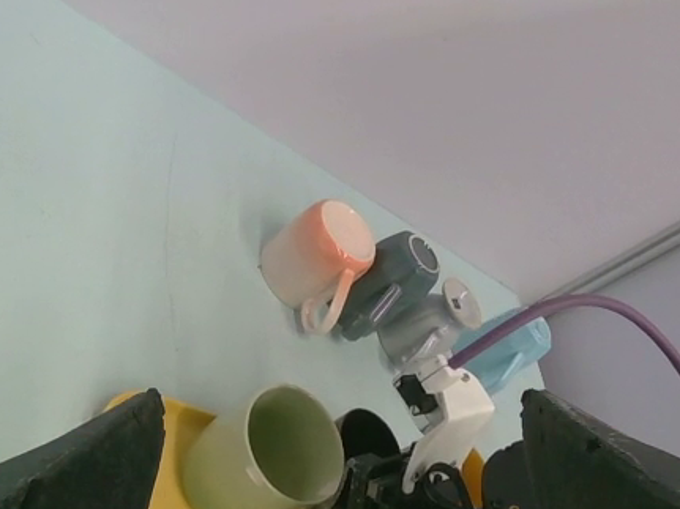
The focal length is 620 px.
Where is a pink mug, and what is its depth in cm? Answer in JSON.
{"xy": [319, 254], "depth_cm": 58.3}
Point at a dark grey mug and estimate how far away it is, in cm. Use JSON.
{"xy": [403, 273], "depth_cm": 62.7}
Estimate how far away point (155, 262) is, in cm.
52.6
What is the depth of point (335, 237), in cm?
58.2
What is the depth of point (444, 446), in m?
0.35
